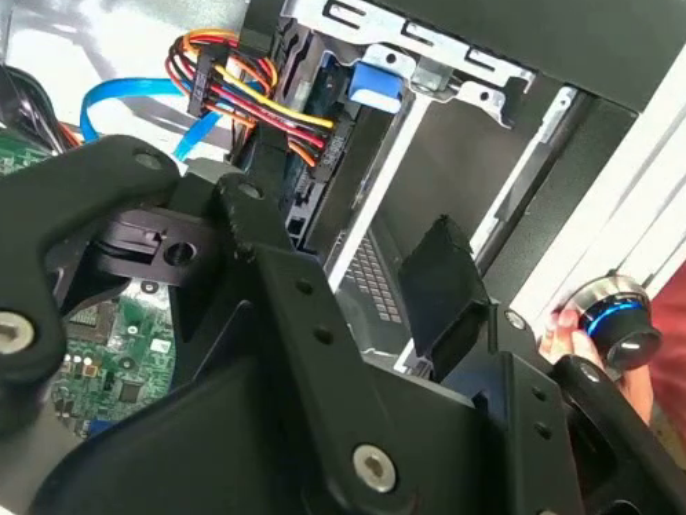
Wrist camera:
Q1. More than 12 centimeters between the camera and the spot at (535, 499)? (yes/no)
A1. No.

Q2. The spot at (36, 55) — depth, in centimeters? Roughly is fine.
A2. Its depth is about 30 centimeters.

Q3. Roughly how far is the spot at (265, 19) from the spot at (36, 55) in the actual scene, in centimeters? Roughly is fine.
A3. 22 centimeters or so.

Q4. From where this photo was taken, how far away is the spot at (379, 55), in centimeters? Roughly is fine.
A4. That's 17 centimeters.

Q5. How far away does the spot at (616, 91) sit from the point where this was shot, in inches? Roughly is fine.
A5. 7 inches, roughly.

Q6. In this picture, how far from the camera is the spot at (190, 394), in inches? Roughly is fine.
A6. About 3 inches from the camera.

